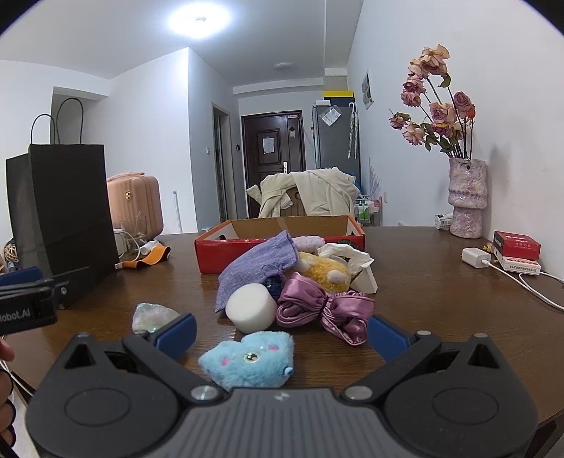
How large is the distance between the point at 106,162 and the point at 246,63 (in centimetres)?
243.8

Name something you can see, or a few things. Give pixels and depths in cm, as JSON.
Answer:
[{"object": "white foam cylinder", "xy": [251, 311], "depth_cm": 29.2}, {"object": "purple satin bow", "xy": [324, 310], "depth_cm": 29.9}, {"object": "yellow plush", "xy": [325, 271], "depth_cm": 34.9}, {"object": "open red cardboard box", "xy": [211, 254], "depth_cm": 49.6}, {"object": "lilac knitted pouch", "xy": [254, 269], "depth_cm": 34.2}, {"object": "fluffy blue plush", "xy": [250, 359], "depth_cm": 20.9}]

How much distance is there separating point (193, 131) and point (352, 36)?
85.01 inches

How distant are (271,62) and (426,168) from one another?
10.742 feet

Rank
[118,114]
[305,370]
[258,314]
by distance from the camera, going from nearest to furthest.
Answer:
[305,370], [258,314], [118,114]

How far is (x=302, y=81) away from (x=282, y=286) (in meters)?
4.67

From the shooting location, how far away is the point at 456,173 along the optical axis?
60.4 centimetres

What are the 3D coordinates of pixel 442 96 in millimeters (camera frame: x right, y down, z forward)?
(625, -622, 750)

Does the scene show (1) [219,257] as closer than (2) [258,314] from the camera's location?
No

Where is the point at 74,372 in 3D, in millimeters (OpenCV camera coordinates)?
(-58, 33, 50)

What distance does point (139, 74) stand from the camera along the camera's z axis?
2402 mm

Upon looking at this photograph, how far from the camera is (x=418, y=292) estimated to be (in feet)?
1.21

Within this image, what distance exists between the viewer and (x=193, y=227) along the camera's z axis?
296.8 centimetres

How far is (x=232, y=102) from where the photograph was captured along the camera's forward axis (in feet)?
13.20

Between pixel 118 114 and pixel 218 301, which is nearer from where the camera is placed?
pixel 218 301

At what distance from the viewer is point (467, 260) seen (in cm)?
44.8

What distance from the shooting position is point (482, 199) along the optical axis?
57.3cm

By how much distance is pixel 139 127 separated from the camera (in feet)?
8.63
